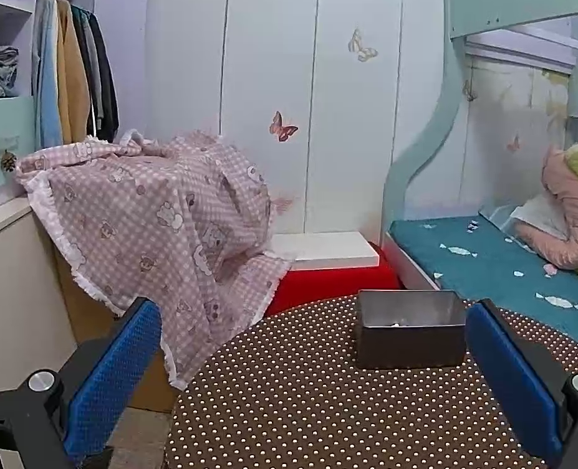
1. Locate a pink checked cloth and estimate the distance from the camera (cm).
(164, 217), 94.0 centimetres
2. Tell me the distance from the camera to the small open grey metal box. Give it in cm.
By my estimate, the small open grey metal box is 43.6 centimetres from the camera.
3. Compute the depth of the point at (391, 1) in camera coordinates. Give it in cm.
The picture puts the point at (391, 1) at a depth of 146.7 centimetres.
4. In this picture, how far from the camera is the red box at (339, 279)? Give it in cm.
The camera's distance to the red box at (339, 279) comes out to 152.1 centimetres.
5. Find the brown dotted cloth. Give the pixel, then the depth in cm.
(343, 465), 32.1 centimetres
